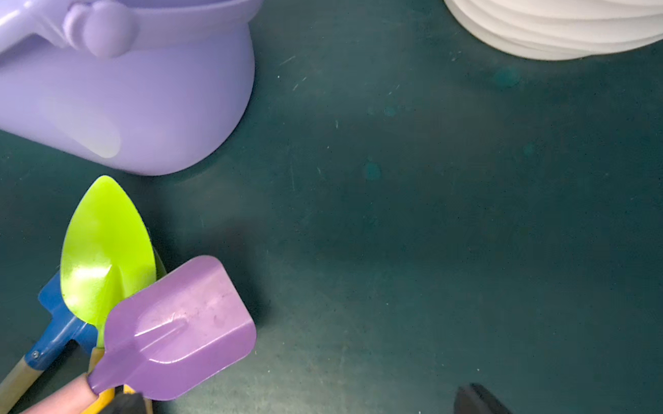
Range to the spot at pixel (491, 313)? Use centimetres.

24.2 centimetres

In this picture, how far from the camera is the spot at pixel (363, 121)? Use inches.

10.8 inches

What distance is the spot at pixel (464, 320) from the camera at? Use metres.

0.241 metres

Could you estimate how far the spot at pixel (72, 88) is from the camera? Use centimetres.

12.8 centimetres

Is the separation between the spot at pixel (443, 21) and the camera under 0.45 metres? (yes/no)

yes

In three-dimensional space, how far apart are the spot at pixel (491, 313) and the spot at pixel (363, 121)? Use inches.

6.1 inches

